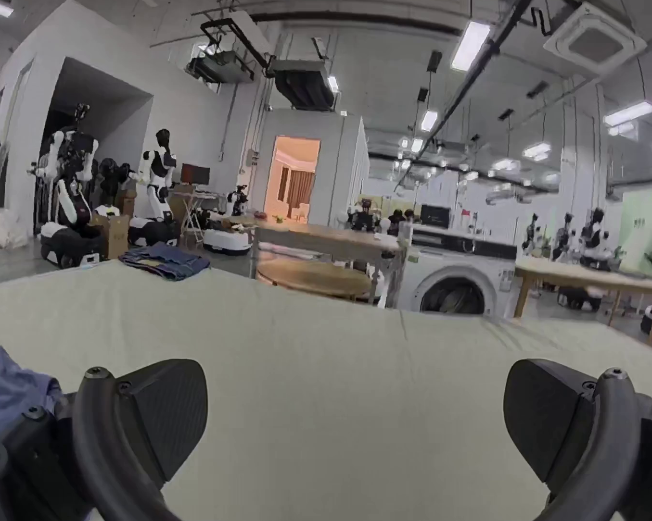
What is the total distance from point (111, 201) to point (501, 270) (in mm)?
4764

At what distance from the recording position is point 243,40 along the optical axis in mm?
3679

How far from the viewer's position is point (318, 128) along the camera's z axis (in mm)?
5967

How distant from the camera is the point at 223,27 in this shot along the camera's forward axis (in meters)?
3.745

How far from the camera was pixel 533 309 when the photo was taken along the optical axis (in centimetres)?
302.6

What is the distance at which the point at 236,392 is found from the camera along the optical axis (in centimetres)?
38.5

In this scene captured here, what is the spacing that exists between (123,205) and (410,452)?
16.315ft

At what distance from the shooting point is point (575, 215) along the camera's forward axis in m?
4.409

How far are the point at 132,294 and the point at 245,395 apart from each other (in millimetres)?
442

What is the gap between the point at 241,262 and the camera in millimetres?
3514

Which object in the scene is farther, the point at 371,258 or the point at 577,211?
the point at 577,211

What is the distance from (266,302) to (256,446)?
521 mm

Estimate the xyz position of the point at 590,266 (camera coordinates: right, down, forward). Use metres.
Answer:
(2.061, 0.119, 1.483)

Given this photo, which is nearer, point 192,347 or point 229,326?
point 192,347

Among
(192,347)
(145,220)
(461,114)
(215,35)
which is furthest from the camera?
(461,114)

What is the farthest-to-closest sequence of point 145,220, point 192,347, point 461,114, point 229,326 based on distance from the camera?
point 461,114 → point 145,220 → point 229,326 → point 192,347

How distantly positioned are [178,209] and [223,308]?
13.772 ft

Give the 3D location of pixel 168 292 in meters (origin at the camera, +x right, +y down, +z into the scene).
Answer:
(-0.430, 0.097, 0.676)

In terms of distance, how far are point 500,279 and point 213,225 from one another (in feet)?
12.044

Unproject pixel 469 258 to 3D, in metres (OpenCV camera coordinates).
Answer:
(0.689, 0.005, 1.204)

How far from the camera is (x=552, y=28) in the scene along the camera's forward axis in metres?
1.609

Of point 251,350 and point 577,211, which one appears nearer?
point 251,350

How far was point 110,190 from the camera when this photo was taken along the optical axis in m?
3.252
